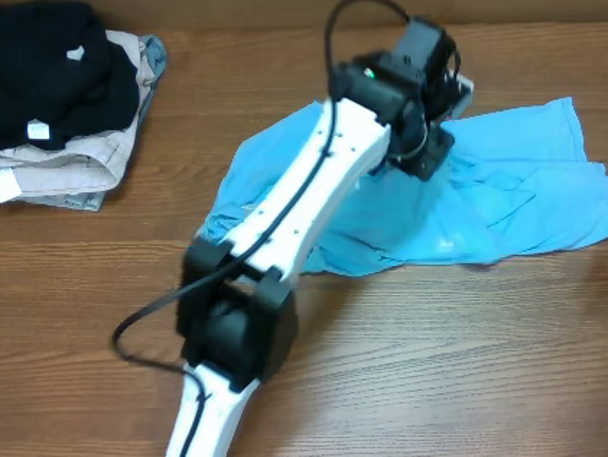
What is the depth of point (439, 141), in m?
0.76
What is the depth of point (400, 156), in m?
0.75
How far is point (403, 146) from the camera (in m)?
0.71
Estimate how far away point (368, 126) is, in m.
0.57
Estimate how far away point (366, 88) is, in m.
0.59
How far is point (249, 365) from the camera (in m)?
0.55
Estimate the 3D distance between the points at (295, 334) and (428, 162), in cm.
28.4
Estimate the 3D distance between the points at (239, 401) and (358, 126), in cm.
26.4
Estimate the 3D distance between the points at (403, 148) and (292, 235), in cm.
23.6
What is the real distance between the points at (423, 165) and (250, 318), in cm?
32.8
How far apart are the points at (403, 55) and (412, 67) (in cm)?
1.5
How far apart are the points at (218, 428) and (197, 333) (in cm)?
10.1
